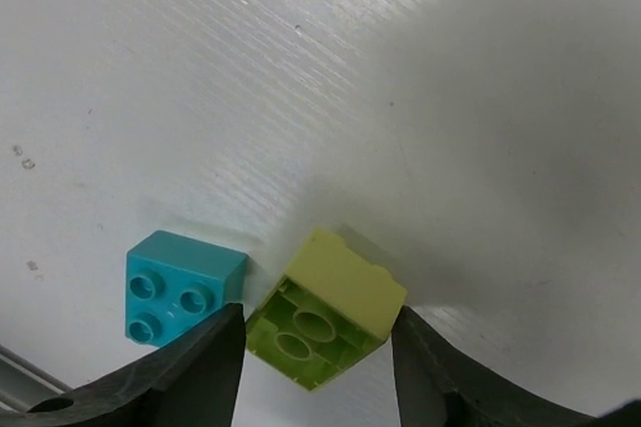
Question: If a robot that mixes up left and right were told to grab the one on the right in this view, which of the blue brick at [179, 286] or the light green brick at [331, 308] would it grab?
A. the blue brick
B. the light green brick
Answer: A

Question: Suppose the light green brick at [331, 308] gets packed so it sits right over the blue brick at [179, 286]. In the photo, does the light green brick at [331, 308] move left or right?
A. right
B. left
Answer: B

